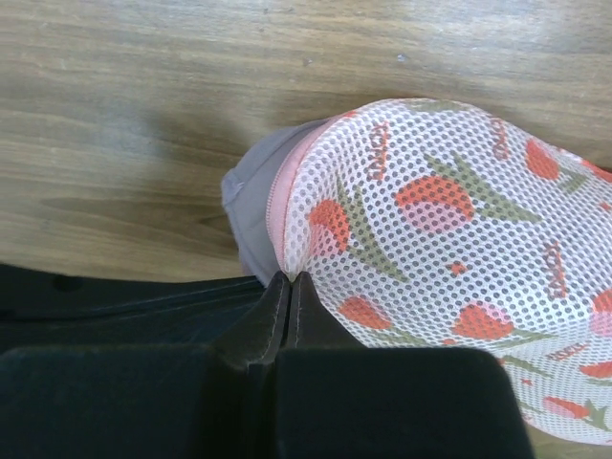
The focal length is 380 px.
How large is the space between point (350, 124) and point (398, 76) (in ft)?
0.19

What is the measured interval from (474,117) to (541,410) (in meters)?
0.17

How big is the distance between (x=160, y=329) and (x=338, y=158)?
0.09 metres

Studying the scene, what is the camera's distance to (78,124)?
20.4 cm

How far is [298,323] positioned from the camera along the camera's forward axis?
0.301 feet

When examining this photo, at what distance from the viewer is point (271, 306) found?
0.10 metres

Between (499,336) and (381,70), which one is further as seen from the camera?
(381,70)

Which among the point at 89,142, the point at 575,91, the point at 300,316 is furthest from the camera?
the point at 89,142

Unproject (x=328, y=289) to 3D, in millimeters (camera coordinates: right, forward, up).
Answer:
(8, 145, -22)

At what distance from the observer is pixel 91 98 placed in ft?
0.65

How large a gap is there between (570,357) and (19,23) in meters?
0.30

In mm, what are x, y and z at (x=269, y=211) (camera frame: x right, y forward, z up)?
(-15, 142, 7)

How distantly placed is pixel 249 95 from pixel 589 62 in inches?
6.53

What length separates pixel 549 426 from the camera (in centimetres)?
21.4

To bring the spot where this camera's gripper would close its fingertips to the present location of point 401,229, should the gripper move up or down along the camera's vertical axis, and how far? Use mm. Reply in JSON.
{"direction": "up", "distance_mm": 20}

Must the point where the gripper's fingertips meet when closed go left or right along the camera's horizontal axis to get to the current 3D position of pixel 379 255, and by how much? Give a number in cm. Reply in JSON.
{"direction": "right", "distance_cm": 3.2}

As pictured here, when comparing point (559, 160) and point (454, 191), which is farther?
point (559, 160)

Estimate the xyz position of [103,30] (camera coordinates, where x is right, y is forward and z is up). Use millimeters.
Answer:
(-100, 181, 98)

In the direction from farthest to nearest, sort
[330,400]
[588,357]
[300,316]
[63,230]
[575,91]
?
1. [63,230]
2. [575,91]
3. [588,357]
4. [300,316]
5. [330,400]

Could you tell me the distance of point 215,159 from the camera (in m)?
0.21

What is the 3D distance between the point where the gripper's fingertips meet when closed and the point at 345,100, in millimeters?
99

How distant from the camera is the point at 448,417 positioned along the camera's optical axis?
3.0cm

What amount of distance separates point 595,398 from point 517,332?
0.09 metres

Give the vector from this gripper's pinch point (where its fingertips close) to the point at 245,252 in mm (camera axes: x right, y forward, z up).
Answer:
(-20, 4, 11)

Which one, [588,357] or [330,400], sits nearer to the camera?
[330,400]

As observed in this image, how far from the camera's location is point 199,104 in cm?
19.6

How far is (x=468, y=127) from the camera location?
153 mm
